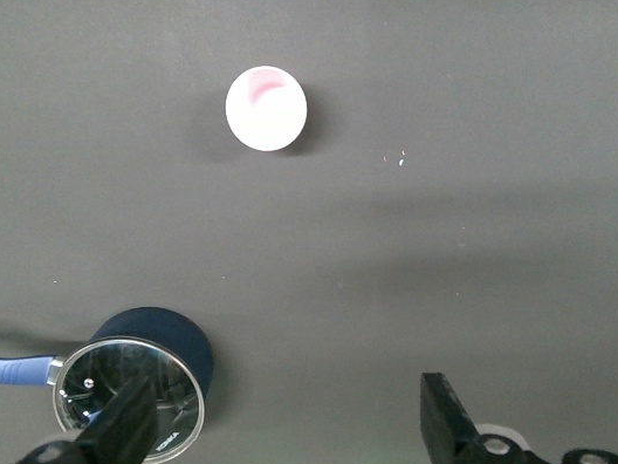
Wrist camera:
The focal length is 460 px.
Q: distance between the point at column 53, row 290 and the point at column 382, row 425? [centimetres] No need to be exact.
approx 47 centimeters
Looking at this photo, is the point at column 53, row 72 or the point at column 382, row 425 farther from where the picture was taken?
The point at column 382, row 425, by depth.
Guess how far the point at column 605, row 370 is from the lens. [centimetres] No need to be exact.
Roughly 60 centimeters from the viewpoint.
